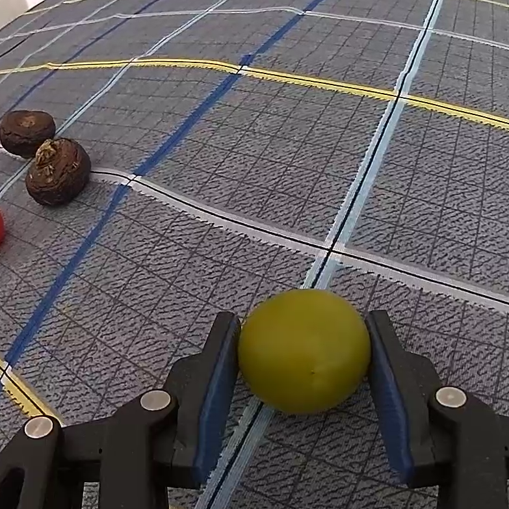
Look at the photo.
For the yellow-green round fruit near (x=304, y=347), is its width over 6 cm?
no
the depth at the yellow-green round fruit near (x=304, y=347)?
9.7 cm
